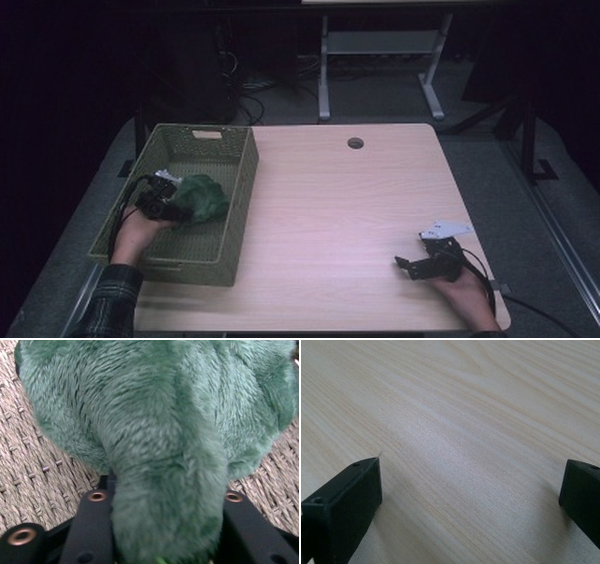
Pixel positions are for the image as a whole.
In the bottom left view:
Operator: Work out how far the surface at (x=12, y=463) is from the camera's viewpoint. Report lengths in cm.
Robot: 13.7 cm
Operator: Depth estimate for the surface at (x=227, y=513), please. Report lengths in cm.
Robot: 7.1 cm
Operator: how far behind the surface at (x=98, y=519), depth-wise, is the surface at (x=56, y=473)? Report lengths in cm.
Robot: 7.2 cm
